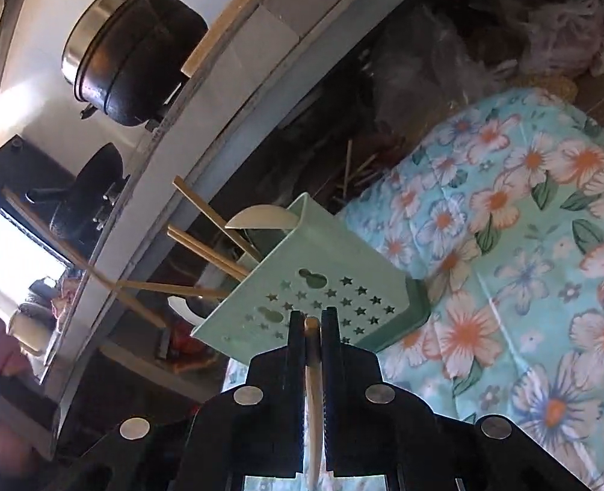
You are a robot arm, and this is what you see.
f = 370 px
So how far away from us is the floral cloth @ <580, 318> in this picture?
(A) 65.5 cm
(B) 34.8 cm
(C) 18.5 cm
C
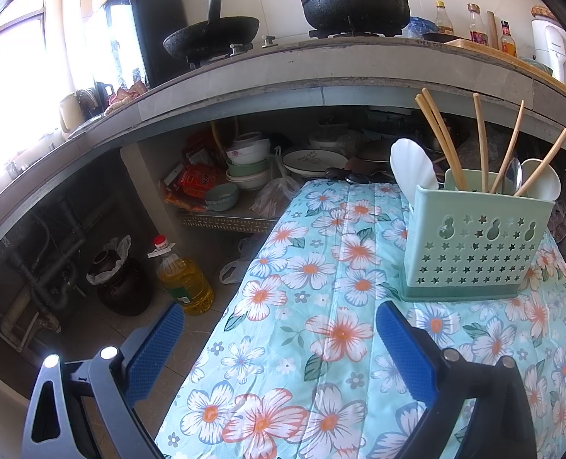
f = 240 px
So how far away from us is the bench @ <316, 365> in this picture?
(A) 9.7 cm
(B) 2.3 cm
(C) 19.8 cm
(D) 4.7 cm
C
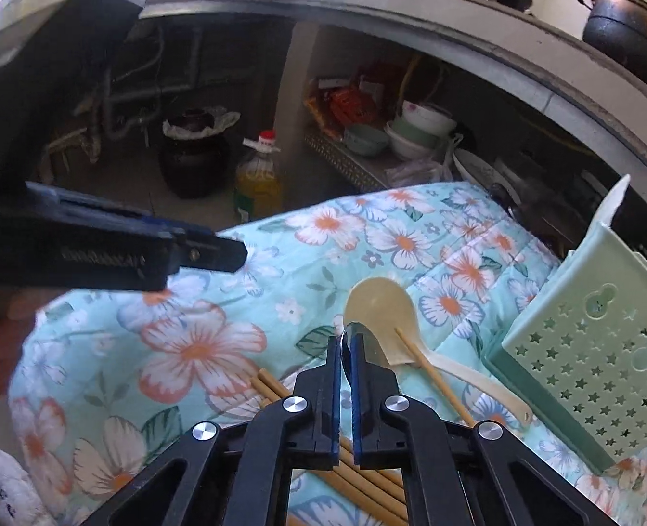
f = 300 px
So how far away from us is pixel <516, 48> in this picture?
(A) 6.1 cm
(B) 11.8 cm
(C) 44.5 cm
(D) 22.9 cm
D
